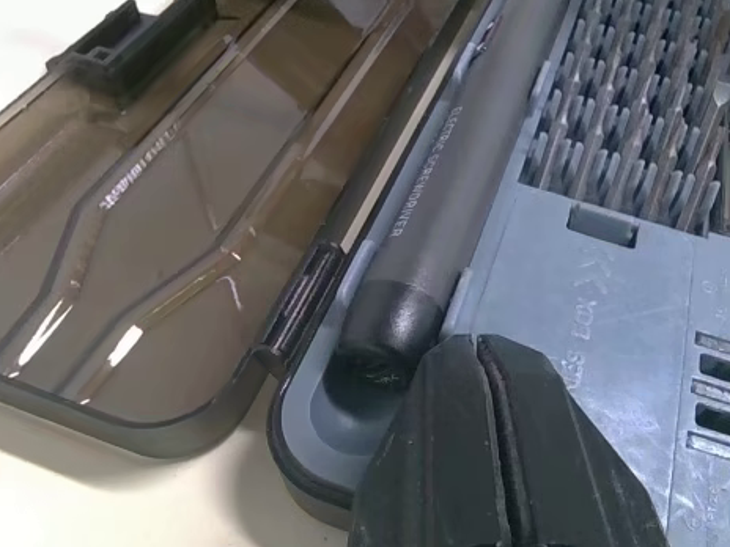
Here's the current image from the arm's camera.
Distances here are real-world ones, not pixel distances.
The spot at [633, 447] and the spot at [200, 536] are 70 mm apart.
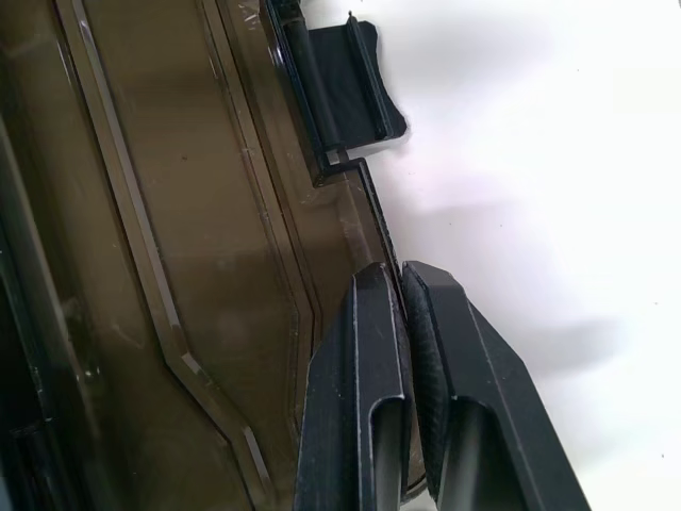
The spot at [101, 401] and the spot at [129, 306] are 21 mm apart.
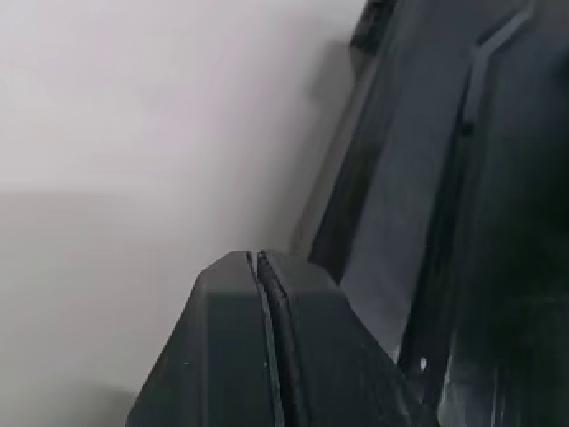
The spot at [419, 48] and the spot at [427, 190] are 40 mm apart.
